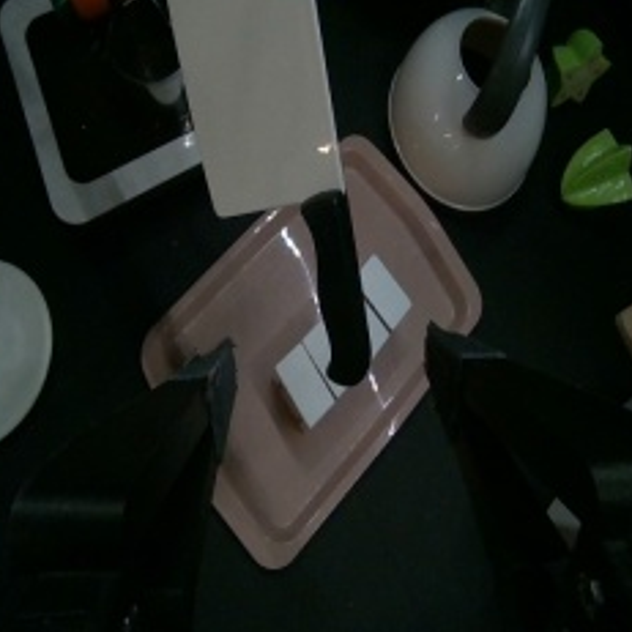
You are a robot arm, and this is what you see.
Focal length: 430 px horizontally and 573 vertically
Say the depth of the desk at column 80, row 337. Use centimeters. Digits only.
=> 34.8
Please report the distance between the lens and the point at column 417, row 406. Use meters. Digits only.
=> 0.356
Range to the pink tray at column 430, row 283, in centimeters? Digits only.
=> 38.2
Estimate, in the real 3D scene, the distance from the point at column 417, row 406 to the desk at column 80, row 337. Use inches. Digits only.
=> 11.0
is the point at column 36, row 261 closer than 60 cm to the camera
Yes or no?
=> Yes
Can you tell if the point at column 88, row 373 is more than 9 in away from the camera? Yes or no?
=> Yes
